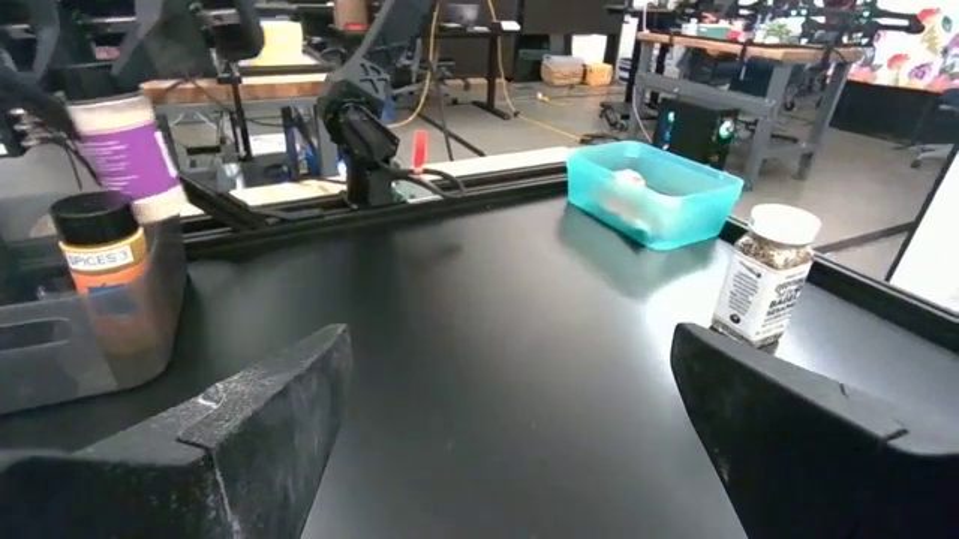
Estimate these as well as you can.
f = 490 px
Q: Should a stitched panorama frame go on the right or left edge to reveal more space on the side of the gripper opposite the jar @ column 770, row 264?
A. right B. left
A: B
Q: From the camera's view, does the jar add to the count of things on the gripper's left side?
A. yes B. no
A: B
